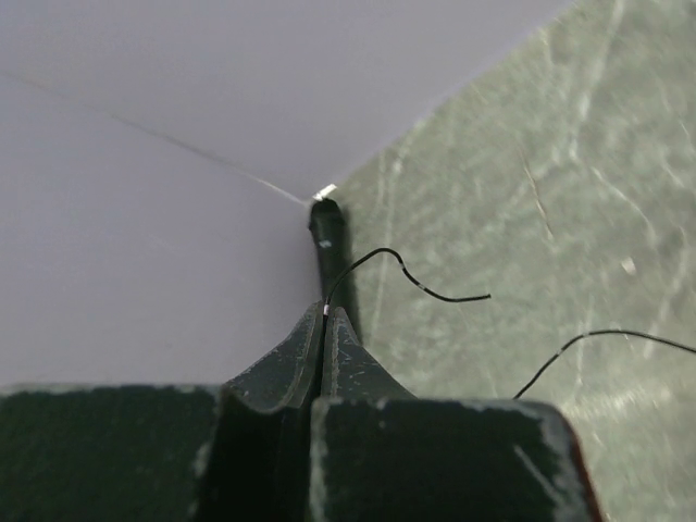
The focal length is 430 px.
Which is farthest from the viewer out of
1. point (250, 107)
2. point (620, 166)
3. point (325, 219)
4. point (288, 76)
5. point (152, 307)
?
point (325, 219)

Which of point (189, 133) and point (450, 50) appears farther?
point (189, 133)

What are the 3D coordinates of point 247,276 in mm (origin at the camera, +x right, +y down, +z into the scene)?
(-126, 17, 541)

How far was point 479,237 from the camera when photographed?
1.409 feet

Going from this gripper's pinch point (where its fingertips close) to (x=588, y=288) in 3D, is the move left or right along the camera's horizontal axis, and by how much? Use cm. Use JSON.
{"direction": "right", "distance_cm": 20.2}

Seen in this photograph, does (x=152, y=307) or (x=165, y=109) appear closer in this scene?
(x=152, y=307)

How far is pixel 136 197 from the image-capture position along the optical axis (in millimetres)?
480

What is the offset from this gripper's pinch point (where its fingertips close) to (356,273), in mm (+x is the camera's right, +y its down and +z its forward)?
(18, -5, 404)

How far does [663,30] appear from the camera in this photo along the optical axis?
34.8 cm

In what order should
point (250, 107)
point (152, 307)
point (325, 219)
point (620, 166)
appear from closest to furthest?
point (620, 166) < point (152, 307) < point (250, 107) < point (325, 219)

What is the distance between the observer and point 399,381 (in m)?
0.459

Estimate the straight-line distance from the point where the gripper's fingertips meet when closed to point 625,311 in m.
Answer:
0.277

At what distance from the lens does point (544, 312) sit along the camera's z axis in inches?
14.33

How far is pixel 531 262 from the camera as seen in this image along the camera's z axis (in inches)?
15.10

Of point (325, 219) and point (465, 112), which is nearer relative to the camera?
point (465, 112)

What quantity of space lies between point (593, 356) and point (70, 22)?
54.9 centimetres

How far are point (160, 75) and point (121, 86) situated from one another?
48 millimetres

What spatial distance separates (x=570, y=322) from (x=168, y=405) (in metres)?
0.372

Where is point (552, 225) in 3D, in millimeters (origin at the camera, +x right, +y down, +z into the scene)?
(184, -34, 377)

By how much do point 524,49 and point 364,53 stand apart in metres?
0.169

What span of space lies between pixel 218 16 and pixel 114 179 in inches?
8.15

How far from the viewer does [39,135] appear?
432mm

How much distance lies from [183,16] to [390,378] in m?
0.444

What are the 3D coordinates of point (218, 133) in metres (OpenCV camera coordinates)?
(-0.164, -0.167, 0.542)

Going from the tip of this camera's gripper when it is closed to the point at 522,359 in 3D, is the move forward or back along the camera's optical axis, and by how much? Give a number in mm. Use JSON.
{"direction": "forward", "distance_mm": 218}

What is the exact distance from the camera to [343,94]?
0.503 metres

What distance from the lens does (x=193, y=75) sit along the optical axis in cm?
46.2
